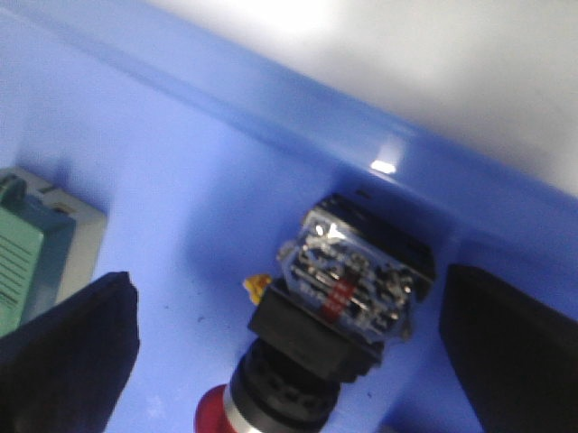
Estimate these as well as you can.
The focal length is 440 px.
Comparing the spot at 405,207 with the spot at 546,372, the object at greater depth is the spot at 405,207.
Relative to the camera, the spot at 434,237 sits at a depth of 0.117 metres.
The z-distance from the camera to the spot at 350,51 is 0.117 metres.
Measured from the camera, the spot at 211,401 is 0.122 metres away.
From the look of it, the spot at 235,258 is 0.135 metres from the camera.
The camera is separated from the spot at 262,195 by 0.129 metres.
Measured point to point, the spot at 211,401 and the spot at 350,51 are 0.101 metres apart.
